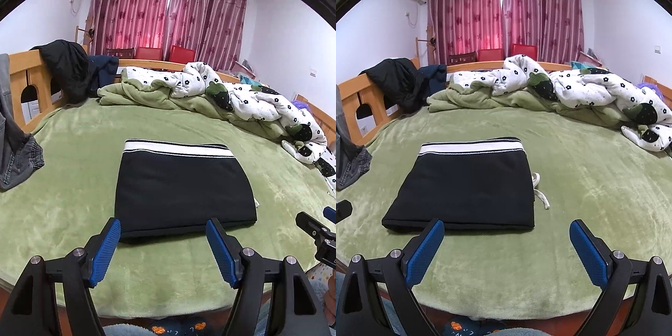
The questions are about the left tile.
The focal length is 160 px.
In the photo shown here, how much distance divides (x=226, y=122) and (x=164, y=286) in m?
0.861

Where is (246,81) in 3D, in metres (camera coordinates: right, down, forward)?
(0.577, -0.643, 0.940)

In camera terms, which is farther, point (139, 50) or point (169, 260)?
point (139, 50)

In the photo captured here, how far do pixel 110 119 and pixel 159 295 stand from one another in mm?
682

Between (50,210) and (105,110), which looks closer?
(50,210)

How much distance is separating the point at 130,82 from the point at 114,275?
896 mm

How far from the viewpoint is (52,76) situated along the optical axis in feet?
1.830

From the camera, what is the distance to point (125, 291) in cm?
19.0

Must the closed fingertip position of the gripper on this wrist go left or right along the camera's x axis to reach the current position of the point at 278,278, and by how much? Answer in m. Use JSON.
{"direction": "right", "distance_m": 0.066}

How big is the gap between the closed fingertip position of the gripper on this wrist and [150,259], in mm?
168

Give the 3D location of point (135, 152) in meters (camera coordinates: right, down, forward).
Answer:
(-0.085, -0.041, 0.411)

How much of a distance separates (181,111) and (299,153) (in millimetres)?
746

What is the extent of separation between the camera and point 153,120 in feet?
2.294

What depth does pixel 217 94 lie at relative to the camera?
78.7cm

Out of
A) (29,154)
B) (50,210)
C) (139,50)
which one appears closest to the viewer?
(50,210)

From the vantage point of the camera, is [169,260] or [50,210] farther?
[50,210]

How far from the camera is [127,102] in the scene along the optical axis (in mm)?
811

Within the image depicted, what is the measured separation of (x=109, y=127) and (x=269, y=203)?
639mm

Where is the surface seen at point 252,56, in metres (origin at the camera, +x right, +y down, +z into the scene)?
(1.398, -1.880, 1.879)

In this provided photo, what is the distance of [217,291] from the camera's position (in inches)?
8.26

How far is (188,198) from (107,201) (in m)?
0.177

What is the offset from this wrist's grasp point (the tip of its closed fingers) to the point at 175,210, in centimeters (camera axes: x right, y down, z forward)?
(1.9, 3.6, 16.7)

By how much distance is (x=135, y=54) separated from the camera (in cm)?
183.0

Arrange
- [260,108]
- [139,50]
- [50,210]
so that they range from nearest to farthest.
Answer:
[50,210]
[260,108]
[139,50]

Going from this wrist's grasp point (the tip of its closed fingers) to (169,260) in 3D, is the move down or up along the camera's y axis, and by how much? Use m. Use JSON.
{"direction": "down", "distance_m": 0.120}

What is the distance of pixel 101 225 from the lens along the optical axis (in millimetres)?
278

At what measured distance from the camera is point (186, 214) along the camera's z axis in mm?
292
